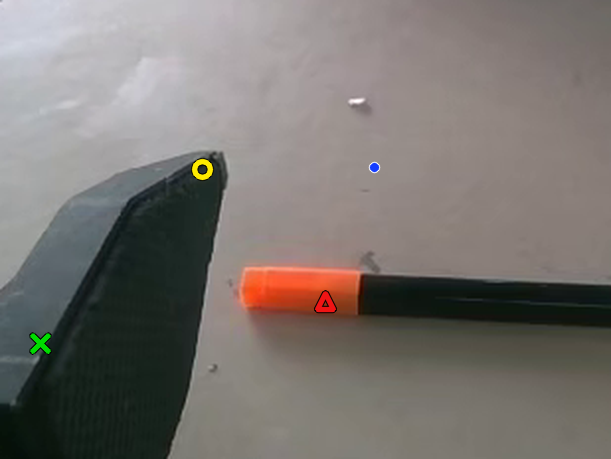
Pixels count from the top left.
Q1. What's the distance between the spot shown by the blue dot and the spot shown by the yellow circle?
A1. Taking depth into account, the spot shown by the blue dot and the spot shown by the yellow circle are 16.4 centimeters apart.

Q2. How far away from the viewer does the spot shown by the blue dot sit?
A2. Measured from the camera, the spot shown by the blue dot is 25.6 centimeters away.

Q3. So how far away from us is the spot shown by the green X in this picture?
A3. The camera sees the spot shown by the green X at a depth of 6.5 centimeters.

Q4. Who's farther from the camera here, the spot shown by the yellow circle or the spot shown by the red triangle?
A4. Of the pair the spot shown by the yellow circle and the spot shown by the red triangle, the one farther out is the spot shown by the red triangle.

